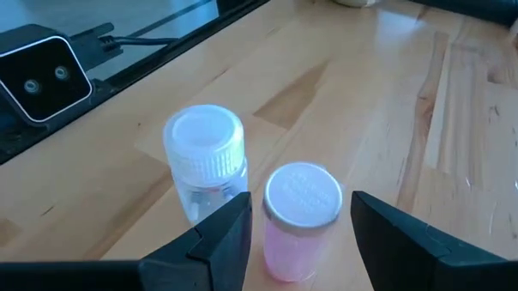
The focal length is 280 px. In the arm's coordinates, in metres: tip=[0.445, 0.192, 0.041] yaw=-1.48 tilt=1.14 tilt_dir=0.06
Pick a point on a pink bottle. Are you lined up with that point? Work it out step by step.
Pink bottle: at (299, 222)
Spot straight below the gripper: (307, 202)
Gap right in the image ≈ -0.006 m
Gap up in the image ≈ -0.019 m
Image right, in the arm's axes = (cos(yaw), sin(yaw)) = (cos(-1.48), sin(-1.48)) = (0.091, -0.996)
Image up, in the arm's axes = (-sin(yaw), cos(yaw)) = (0.996, 0.091)
Move = gap right × image right + gap up × image up = -0.006 × (0.091, -0.996) + (-0.019) × (0.996, 0.091) = (-0.019, 0.004) m
New position = tip + move = (0.445, 0.192) + (-0.019, 0.004) = (0.426, 0.196) m
Length of the move = √((-0.019)² + 0.004²) = 0.019 m
Lined up (within 0.02 m)? 0.019 < 0.02, so yes
